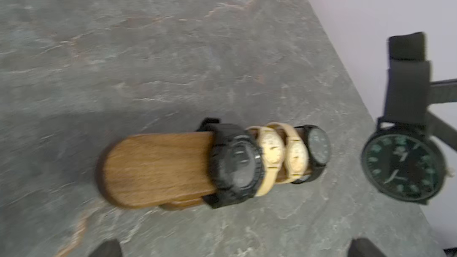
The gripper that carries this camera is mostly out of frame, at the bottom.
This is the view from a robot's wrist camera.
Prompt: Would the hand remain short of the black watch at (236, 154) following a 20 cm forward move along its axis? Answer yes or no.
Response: No

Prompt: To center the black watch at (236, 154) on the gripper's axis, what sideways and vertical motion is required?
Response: 0.5 cm right and 6.0 cm down

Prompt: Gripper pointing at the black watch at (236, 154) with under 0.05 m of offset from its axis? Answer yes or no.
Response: No

